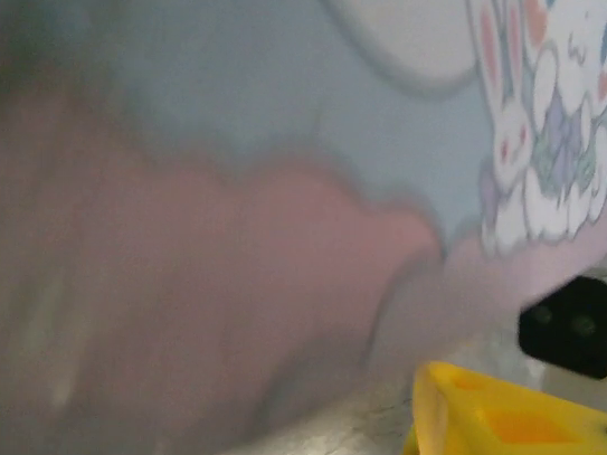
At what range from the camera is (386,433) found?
0.632 feet

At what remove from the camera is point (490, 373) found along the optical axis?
0.278 metres

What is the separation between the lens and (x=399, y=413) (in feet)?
0.655

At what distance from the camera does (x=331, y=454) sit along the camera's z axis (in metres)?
0.165

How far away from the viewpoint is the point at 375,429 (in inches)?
7.32

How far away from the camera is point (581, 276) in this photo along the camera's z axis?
177 mm

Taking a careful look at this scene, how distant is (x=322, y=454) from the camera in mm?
161

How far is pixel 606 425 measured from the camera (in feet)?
0.223
